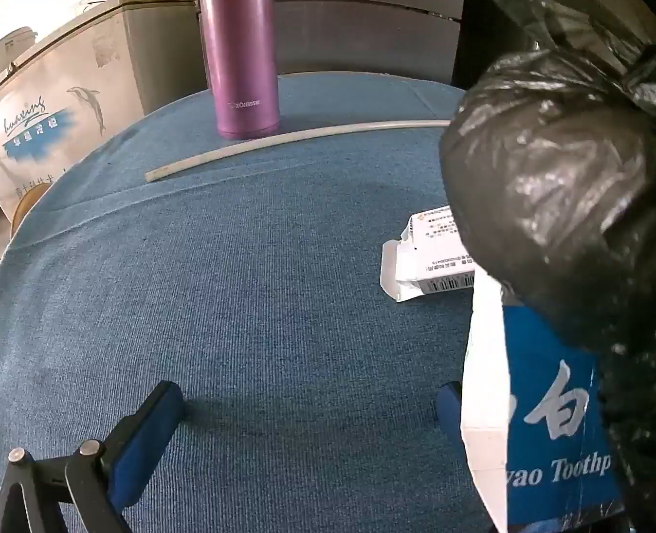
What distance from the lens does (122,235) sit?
153 mm

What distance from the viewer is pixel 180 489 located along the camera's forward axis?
0.08m

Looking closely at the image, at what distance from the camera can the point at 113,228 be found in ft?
0.52

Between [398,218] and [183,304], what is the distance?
0.403 feet

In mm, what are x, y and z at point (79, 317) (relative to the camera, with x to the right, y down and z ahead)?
(-131, 23, 116)

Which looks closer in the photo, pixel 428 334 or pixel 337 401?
pixel 337 401

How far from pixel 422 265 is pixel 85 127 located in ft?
3.39

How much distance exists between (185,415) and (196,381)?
0.049 ft

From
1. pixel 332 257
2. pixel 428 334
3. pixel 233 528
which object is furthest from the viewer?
pixel 332 257

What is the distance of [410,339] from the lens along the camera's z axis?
0.12 m

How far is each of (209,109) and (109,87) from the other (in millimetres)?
645

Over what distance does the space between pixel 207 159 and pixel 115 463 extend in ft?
0.66

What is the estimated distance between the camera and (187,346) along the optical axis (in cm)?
11.3

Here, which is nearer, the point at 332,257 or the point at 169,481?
the point at 169,481

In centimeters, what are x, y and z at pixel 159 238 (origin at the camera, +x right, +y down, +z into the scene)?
(-9.5, -1.8, 15.1)

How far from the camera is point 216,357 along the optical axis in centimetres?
11.1

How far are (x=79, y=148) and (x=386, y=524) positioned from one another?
1.14m

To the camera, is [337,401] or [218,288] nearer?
[337,401]

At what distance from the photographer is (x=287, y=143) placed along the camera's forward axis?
0.727 feet

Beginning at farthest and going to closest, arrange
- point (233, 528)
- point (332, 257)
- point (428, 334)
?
1. point (332, 257)
2. point (428, 334)
3. point (233, 528)

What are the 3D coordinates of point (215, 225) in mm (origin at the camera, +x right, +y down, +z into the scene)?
(-62, -24, 157)

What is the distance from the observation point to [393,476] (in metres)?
0.09

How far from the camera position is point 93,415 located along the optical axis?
0.287 ft
